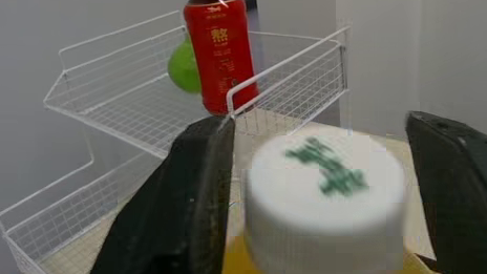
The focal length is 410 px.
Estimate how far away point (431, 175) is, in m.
0.086
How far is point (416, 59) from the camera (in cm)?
105.2
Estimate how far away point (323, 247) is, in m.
0.068
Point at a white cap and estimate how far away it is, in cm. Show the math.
Position in the image: (325, 192)
Opposite edges: (246, 214), (403, 214)
Apparent size = 403 - 246 = 157 px
True size ≈ 3.0 cm
Depth = focal length * true size / apparent size = 410 * 3.0 / 157 = 7.8 cm
